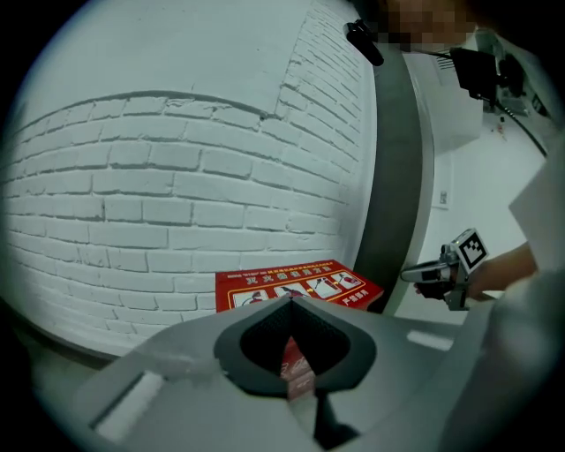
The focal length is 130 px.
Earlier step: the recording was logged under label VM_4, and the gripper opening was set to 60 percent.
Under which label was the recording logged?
VM_4

Estimate depth: the point at 381,154.
About 443 mm

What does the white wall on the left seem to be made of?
Painted brick

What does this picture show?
A fisheye view past a gripper's jaws shows a red printed sign or box with pictures near a white wall, with a person's arm and another gripper device at the right.

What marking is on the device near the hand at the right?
It has a black-and-white square marker with a blocky pattern.

What's the depth of the point at 406,222 in this frame?
About 376 mm

